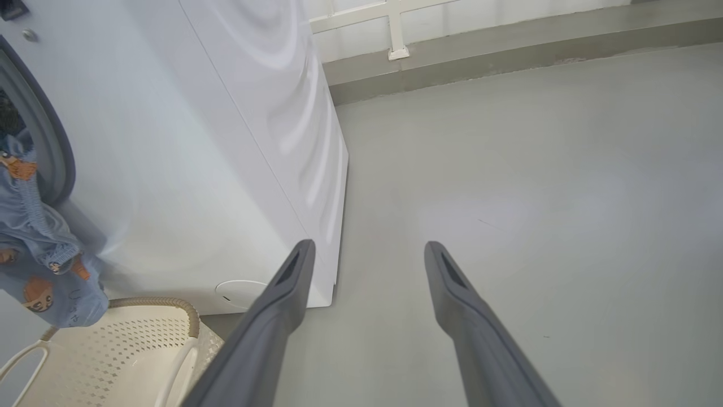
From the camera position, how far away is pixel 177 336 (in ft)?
1.41

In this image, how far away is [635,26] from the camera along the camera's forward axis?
73.5 centimetres

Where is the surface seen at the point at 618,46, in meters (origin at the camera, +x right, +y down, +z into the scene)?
(0.744, -0.450, 0.765)

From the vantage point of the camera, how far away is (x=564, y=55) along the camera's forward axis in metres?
0.79

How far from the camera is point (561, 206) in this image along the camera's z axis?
1.539ft

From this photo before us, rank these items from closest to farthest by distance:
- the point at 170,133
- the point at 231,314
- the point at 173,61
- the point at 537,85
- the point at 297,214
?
the point at 173,61 → the point at 170,133 → the point at 297,214 → the point at 231,314 → the point at 537,85

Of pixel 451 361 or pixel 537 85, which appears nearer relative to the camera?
pixel 451 361

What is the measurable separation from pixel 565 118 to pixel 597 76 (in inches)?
8.89

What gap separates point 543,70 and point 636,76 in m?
0.21

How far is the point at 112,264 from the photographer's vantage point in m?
0.35

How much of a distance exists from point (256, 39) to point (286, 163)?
0.14m

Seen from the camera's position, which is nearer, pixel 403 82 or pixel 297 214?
pixel 297 214

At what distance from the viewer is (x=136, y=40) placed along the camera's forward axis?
0.16m

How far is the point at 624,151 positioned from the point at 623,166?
4.8cm

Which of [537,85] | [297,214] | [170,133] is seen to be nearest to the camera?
[170,133]

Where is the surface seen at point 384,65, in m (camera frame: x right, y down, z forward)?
(0.070, -0.430, 0.867)

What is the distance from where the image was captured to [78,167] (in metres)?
0.26

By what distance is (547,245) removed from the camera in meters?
0.43

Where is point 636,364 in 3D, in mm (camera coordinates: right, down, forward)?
(317, 190, 301)

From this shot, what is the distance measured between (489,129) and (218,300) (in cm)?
66.0

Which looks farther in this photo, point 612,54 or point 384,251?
point 612,54

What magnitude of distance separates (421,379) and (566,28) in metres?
1.03

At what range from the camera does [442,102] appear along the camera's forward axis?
2.556 ft
